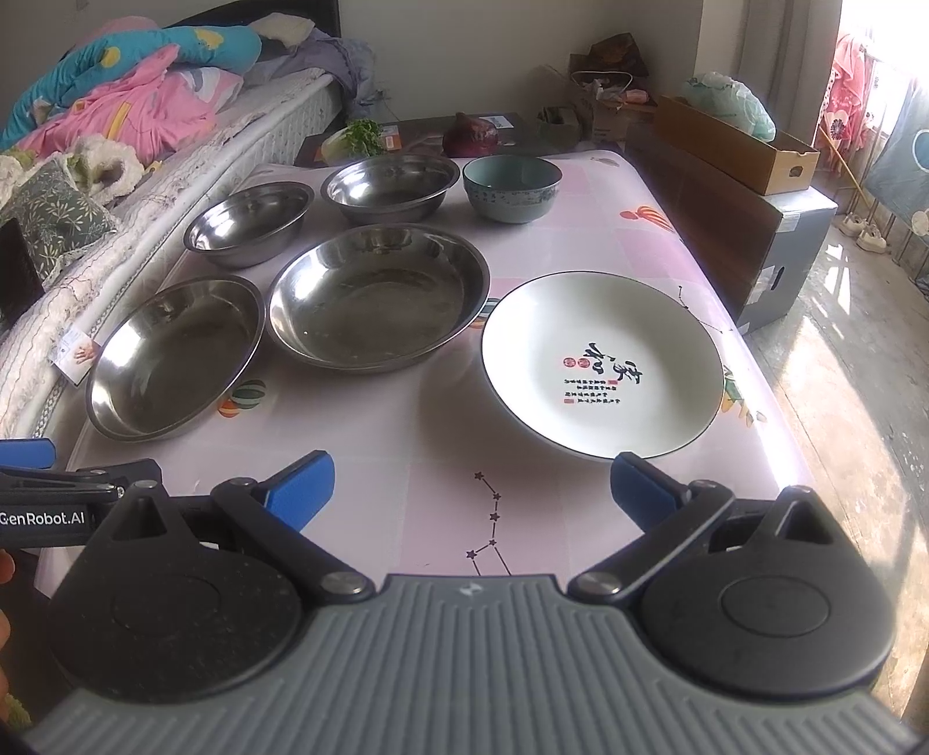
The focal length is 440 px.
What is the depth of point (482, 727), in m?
0.032
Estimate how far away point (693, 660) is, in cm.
3.7
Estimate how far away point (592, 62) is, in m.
1.537
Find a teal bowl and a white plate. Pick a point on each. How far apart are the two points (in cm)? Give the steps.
Teal bowl: pixel (501, 176), depth ≈ 51.8 cm
White plate: pixel (653, 391), depth ≈ 31.6 cm
Offset across the image ≈ 27.4 cm
Depth offset = 51.8 - 31.6 = 20.2 cm
Total distance = √(offset across the image² + depth offset²) = √(27.4² + 20.2²) = 34.0 cm
